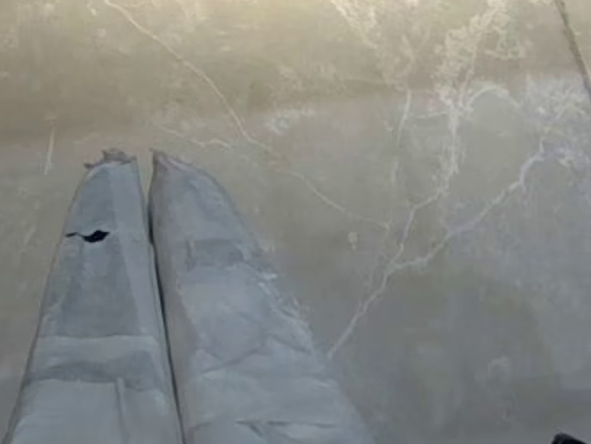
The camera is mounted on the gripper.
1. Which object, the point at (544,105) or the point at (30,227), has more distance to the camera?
the point at (544,105)
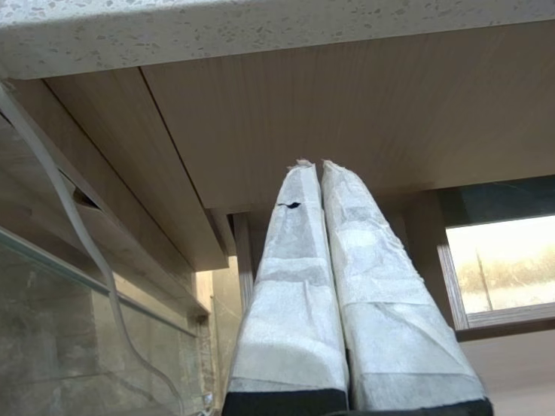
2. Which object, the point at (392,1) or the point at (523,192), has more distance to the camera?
the point at (523,192)
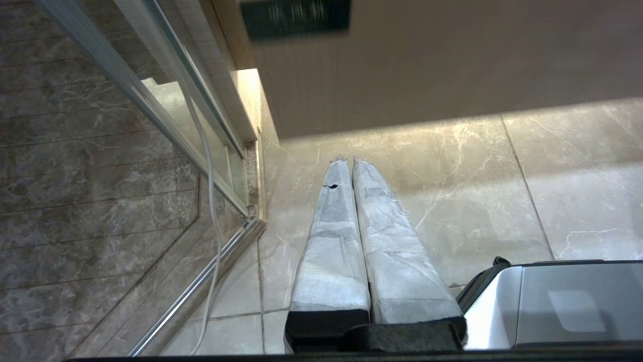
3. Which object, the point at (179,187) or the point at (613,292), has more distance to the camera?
the point at (179,187)
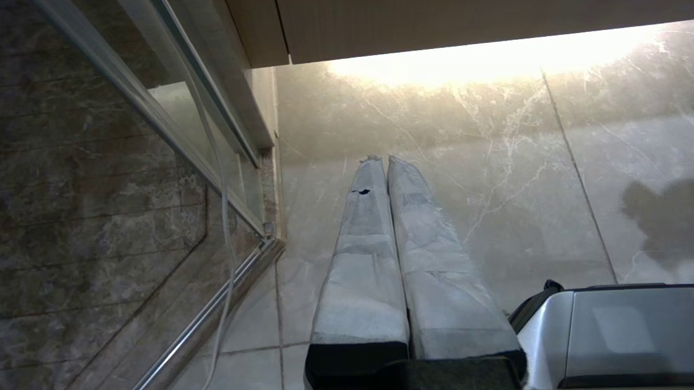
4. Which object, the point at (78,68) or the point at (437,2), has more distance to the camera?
the point at (78,68)
